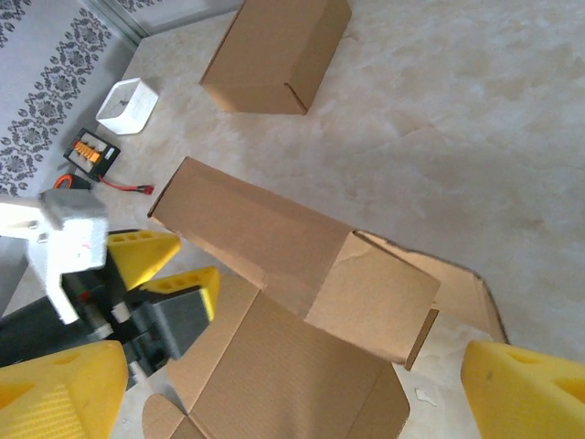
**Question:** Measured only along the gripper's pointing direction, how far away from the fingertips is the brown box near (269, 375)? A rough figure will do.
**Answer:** approx. 16 centimetres

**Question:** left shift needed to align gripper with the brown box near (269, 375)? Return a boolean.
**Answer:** true

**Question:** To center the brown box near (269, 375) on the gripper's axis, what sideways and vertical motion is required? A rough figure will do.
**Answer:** left by 2 centimetres and down by 19 centimetres

